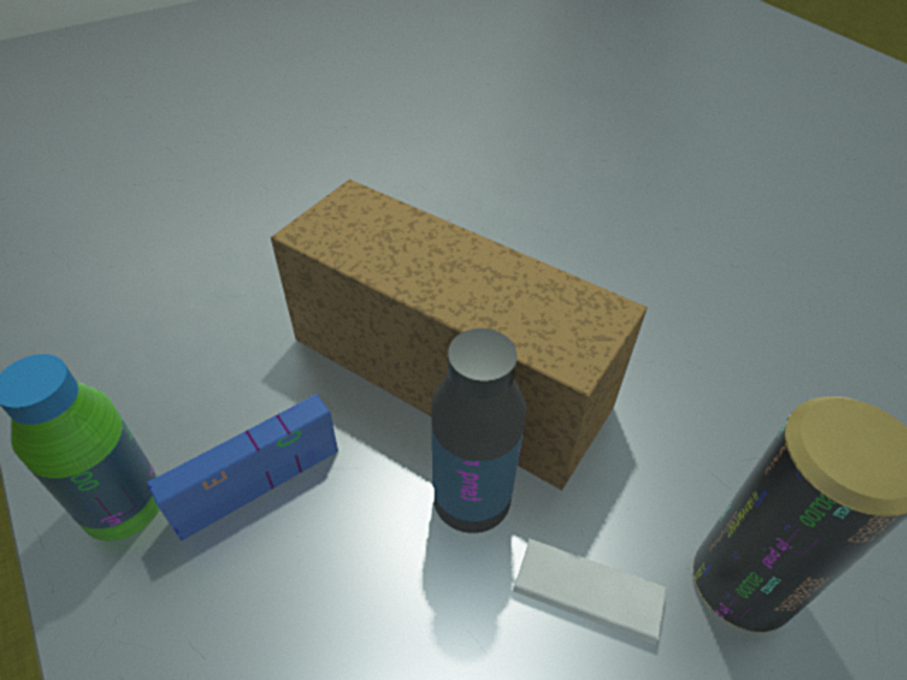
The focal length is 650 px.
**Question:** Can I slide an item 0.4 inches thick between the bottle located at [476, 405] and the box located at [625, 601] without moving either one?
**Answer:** Yes.

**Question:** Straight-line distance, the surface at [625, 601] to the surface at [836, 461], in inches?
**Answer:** 5.4

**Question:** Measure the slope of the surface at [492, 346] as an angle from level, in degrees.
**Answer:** 0

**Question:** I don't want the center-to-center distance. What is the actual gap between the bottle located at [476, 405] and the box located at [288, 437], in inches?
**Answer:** 2.5

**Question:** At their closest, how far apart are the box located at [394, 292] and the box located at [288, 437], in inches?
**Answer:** 1.8

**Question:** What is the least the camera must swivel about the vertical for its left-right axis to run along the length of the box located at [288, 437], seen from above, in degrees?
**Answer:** 36

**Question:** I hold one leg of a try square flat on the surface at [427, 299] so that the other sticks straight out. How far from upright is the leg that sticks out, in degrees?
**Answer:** 0

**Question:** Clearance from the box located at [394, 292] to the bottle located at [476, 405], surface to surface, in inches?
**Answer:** 0.4

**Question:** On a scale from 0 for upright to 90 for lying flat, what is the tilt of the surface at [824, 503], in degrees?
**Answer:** 1

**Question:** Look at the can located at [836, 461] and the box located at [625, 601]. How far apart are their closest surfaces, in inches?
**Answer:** 0.7

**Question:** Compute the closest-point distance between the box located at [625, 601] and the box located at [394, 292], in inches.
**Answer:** 1.5

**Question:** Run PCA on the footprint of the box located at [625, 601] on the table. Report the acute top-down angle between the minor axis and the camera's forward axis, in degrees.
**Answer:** 21

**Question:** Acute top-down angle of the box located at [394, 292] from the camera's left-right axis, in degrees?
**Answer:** 34

